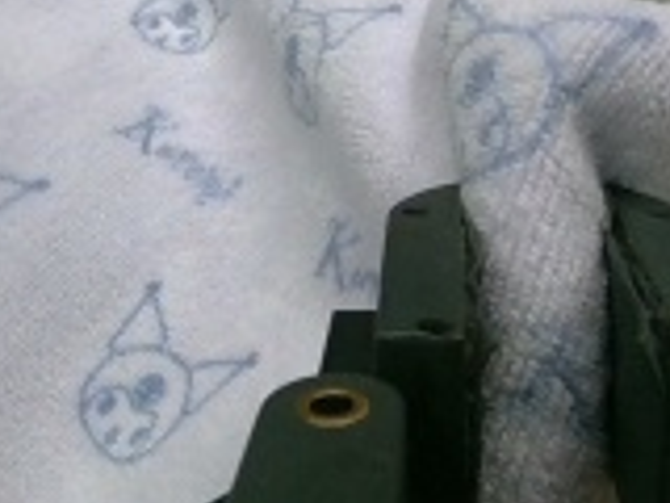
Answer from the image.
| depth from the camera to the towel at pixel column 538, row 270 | 8.9 cm |
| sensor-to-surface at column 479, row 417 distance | 8.6 cm |
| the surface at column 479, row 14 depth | 10.4 cm |
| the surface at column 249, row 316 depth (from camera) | 11.7 cm |
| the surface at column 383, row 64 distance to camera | 12.9 cm |
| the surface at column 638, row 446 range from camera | 7.8 cm |
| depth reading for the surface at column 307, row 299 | 11.5 cm |
